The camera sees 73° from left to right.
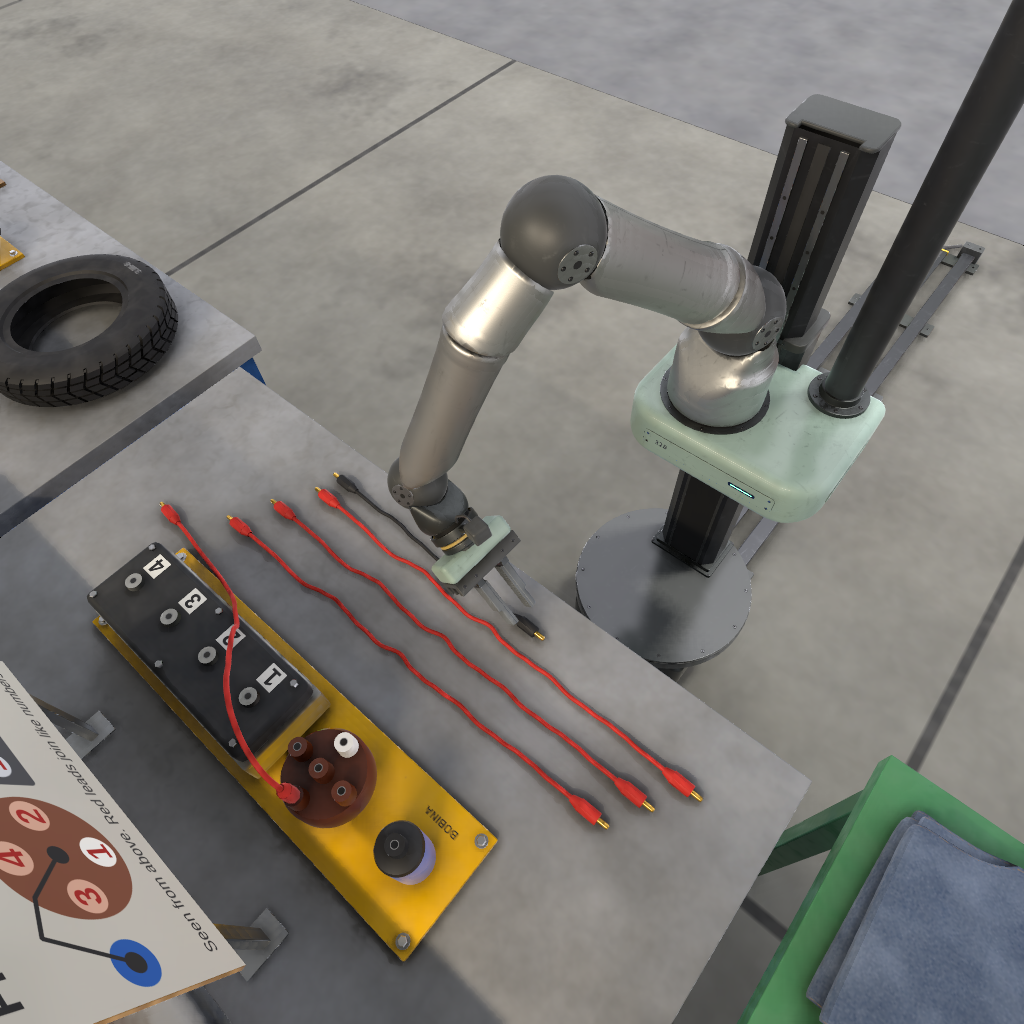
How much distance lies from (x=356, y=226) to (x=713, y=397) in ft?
7.674

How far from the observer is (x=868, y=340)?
0.919 m

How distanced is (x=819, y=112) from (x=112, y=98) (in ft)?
13.012

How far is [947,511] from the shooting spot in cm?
200.0

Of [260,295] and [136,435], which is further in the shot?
[260,295]

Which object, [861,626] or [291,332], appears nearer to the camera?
[861,626]

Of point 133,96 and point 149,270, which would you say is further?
point 133,96

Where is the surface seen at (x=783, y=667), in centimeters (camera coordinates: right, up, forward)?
(69.8, -40.0, 176.6)

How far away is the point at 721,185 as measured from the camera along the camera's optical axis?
9.556ft

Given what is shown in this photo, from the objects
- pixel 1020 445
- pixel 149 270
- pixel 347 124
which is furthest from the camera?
pixel 347 124

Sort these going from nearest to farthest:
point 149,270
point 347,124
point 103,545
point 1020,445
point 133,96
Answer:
point 103,545 < point 149,270 < point 1020,445 < point 347,124 < point 133,96

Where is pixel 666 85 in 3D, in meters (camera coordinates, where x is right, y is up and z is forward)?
(0.760, 2.098, 3.378)

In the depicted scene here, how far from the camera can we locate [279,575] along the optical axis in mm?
1034

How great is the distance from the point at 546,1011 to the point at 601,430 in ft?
5.578

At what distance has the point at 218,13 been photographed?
4.028 meters

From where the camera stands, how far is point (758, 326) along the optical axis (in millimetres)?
875

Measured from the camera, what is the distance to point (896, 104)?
320.3 cm

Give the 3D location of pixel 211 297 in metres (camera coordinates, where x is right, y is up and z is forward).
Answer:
(-1.157, 0.826, 2.644)

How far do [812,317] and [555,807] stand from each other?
791 mm

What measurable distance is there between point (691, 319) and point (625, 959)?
728 millimetres

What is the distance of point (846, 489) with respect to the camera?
205.5 centimetres

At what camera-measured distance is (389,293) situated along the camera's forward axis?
2.617 meters

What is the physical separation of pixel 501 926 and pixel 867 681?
1326 mm
